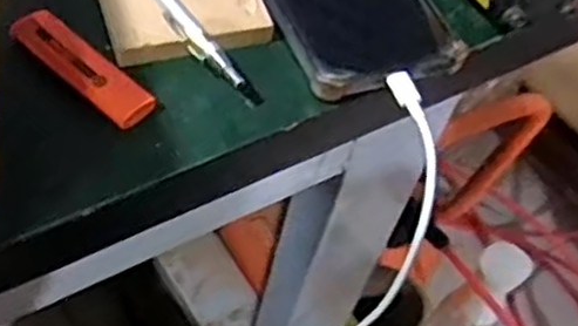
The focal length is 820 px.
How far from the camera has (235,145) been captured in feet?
1.27

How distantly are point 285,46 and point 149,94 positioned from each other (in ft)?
0.26

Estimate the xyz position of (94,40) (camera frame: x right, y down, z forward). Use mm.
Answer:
(-99, -63, 410)

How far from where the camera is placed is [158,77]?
0.39 meters

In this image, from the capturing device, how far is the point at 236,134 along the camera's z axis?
15.30 inches

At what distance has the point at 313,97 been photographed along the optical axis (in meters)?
0.41

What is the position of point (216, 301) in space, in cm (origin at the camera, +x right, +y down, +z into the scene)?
(-8.6, 16.2, 96.6)

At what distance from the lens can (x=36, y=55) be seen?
0.39 metres

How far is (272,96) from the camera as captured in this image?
402mm

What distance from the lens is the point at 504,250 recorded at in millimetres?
966

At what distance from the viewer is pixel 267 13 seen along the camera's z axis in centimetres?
42.1

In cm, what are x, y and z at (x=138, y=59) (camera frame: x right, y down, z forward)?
(-7.3, -5.1, 39.6)

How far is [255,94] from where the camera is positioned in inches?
15.74
